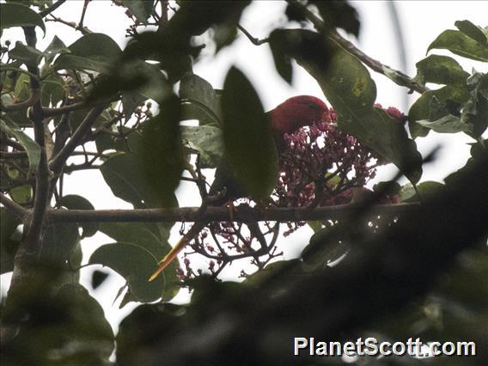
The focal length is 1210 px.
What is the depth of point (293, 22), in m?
0.661
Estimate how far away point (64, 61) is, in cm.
99.5
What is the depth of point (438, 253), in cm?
58.8
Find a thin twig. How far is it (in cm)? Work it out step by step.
Position in the image: (219, 213)
Edge pixels: (46, 218), (417, 208)
Apparent size = √((417 - 46)² + (218 - 208)²) = 371 px
Physical size ≈ 33.9 cm
Distance = focal length × physical size / apparent size = 1210 × 33.9 / 371 = 110.6 cm
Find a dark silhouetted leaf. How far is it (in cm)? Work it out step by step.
Position in the image: (358, 104)
Edge pixels: (296, 30), (418, 178)
Apparent size = √((418 - 296)² + (178 - 30)²) = 192 px
Physical size ≈ 15.4 cm
Distance = focal length × physical size / apparent size = 1210 × 15.4 / 192 = 97.1 cm
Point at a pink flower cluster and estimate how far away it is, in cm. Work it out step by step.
Position in the image: (322, 166)
Edge pixels: (273, 192), (364, 146)
Apparent size = √((364 - 273)² + (192 - 146)²) = 102 px
Physical size ≈ 9.4 cm
Distance = focal length × physical size / apparent size = 1210 × 9.4 / 102 = 111.5 cm
